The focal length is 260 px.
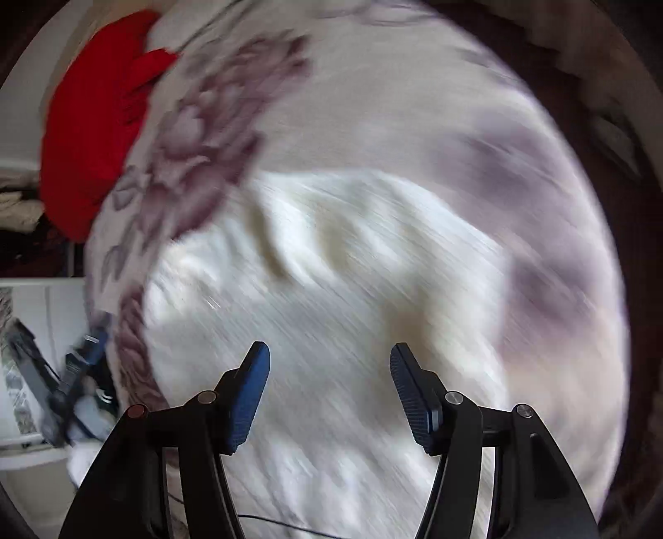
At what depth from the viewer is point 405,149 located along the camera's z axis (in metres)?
0.153

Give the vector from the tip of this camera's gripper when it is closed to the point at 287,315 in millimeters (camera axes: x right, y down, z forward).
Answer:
(-32, -11, 61)

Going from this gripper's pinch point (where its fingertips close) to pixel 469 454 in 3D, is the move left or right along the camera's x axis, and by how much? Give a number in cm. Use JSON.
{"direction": "right", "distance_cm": 3.7}

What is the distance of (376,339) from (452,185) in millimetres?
111

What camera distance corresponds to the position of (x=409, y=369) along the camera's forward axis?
0.091m

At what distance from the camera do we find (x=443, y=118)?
13.9cm

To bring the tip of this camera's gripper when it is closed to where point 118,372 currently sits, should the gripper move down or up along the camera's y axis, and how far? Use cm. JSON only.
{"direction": "down", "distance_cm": 16.3}

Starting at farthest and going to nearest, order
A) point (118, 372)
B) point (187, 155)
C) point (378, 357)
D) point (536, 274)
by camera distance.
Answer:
point (118, 372), point (187, 155), point (378, 357), point (536, 274)

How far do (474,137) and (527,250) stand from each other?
8.2cm

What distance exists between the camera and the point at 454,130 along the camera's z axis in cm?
13.6

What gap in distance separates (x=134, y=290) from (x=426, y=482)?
0.476m

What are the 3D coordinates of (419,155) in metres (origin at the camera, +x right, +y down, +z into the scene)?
(0.061, -0.084, 0.148)

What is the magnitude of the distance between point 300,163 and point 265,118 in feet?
0.271

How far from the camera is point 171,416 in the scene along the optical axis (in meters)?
0.065

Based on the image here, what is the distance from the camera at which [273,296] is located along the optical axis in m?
0.197

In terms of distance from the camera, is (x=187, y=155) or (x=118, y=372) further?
(x=118, y=372)

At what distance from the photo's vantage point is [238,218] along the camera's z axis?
0.220 metres

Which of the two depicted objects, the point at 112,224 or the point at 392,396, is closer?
the point at 392,396

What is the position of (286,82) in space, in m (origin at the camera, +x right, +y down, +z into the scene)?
(-0.043, -0.207, 0.204)

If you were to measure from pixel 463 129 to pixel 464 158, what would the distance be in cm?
2.4

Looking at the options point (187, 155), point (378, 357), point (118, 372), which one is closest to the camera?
point (378, 357)

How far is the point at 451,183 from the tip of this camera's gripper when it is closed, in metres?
0.125

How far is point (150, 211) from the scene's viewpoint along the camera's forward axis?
324 millimetres

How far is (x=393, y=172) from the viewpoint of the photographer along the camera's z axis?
0.157 meters

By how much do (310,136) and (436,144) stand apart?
0.102 meters

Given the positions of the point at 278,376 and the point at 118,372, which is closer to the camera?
the point at 278,376

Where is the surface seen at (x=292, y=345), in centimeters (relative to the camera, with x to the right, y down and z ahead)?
(-2.7, 4.9, 18.6)
